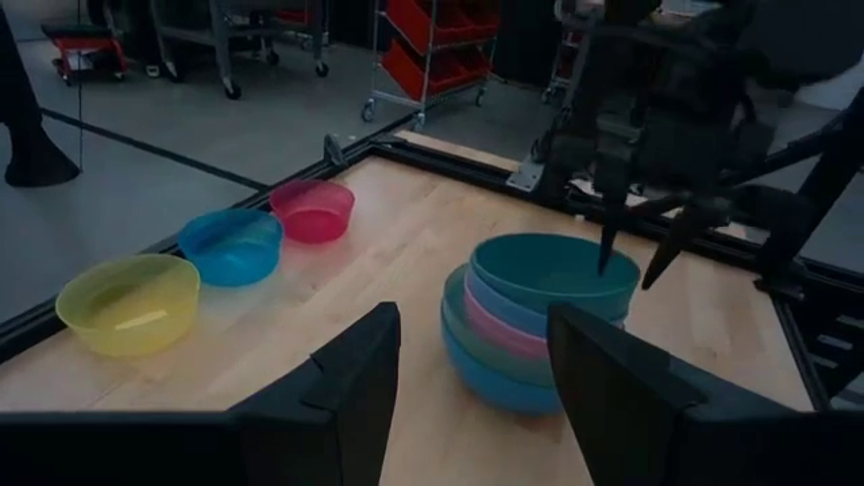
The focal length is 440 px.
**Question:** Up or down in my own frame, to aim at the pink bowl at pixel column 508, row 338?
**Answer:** Down, in its own frame.

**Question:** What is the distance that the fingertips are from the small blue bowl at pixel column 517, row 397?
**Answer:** 0.278 metres away.

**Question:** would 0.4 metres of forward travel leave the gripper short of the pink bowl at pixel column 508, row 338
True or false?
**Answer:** False.

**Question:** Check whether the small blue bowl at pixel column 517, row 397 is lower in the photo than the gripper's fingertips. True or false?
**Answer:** True.

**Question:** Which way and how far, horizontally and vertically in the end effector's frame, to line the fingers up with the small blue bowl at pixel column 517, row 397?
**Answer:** Shift 0.057 metres right and 0.184 metres down.

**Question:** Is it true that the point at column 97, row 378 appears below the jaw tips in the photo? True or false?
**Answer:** True.

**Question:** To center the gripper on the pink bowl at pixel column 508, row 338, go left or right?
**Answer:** Right.

